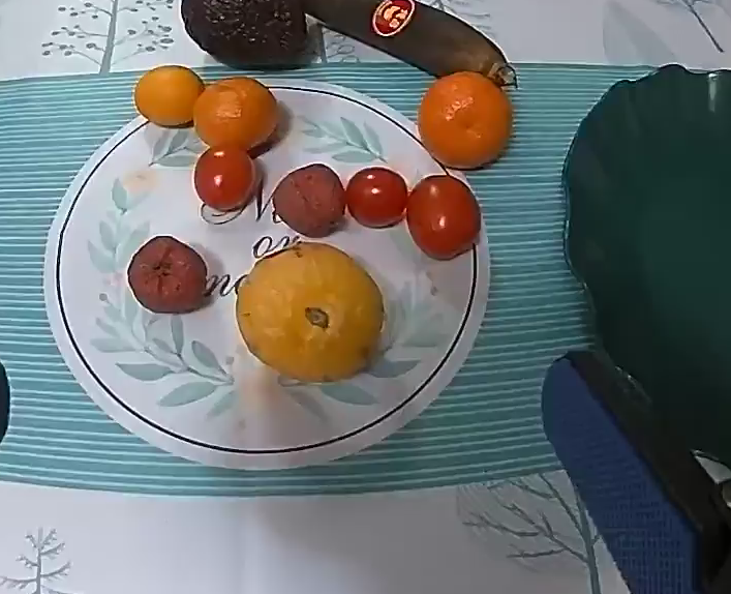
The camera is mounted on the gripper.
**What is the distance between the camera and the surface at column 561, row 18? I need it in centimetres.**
37.7 cm.

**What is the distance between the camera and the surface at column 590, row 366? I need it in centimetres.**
10.4 cm.

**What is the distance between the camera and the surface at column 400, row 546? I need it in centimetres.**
23.0 cm.

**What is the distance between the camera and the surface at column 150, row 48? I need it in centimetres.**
33.5 cm.

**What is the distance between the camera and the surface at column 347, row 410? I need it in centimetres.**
25.3 cm.

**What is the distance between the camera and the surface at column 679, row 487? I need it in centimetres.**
7.7 cm.

